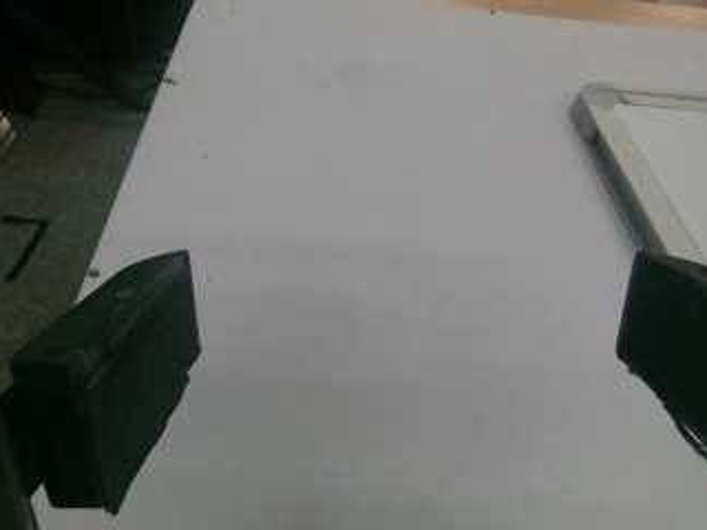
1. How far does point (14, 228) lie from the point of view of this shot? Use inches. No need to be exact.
About 41 in from the camera.
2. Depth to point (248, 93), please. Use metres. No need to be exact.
0.25 m.
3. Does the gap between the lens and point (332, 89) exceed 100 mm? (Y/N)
Y.
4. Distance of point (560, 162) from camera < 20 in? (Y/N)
Y.
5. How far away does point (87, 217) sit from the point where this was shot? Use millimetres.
About 1071 mm from the camera.
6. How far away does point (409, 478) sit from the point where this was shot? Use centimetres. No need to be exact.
14 cm, roughly.
